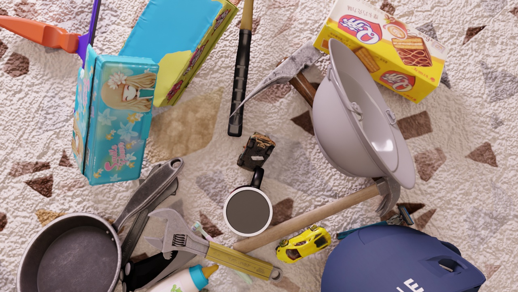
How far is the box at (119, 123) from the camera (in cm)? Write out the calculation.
Edges: (119, 55), (101, 184)
Actual size ≈ 22.6 cm
Apparent size = √((119 − 101)² + (184 − 55)²) = 130 px
Focal length ≈ 370 px
Distance = focal length × actual size / apparent size = 370 × 22.6 / 130 = 64.3 cm
